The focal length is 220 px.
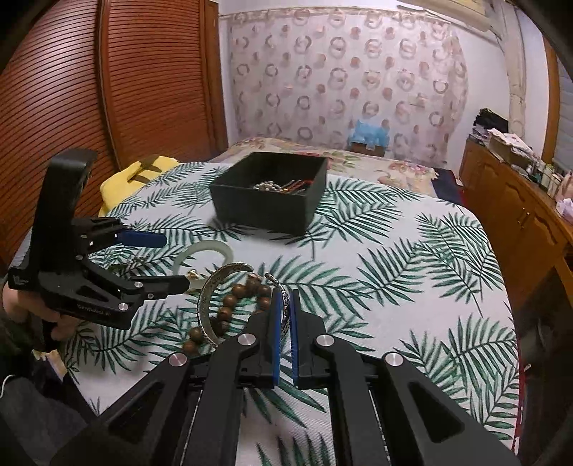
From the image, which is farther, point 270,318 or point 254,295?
point 254,295

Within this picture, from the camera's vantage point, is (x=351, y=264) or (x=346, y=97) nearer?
(x=351, y=264)

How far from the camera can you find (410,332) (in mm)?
160

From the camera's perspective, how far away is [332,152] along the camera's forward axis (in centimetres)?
130.2

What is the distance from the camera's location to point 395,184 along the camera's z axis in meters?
1.005

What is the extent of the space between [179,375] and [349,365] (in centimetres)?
5.7

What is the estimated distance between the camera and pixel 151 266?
0.773 ft

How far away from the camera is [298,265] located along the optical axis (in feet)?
0.755

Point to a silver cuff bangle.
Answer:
(207, 308)

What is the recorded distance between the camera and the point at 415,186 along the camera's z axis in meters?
0.981

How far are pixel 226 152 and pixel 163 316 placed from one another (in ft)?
4.342

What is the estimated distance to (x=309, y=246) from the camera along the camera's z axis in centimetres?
25.0

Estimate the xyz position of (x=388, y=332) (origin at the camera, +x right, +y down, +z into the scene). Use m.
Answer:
(0.089, 0.078, 0.164)

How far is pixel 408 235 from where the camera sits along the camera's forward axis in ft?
0.837

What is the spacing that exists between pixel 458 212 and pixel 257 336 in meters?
0.385

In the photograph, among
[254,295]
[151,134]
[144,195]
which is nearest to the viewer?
[254,295]

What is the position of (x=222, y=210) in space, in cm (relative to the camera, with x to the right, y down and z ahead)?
(-8.3, -4.2, 28.2)

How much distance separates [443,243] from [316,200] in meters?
0.185
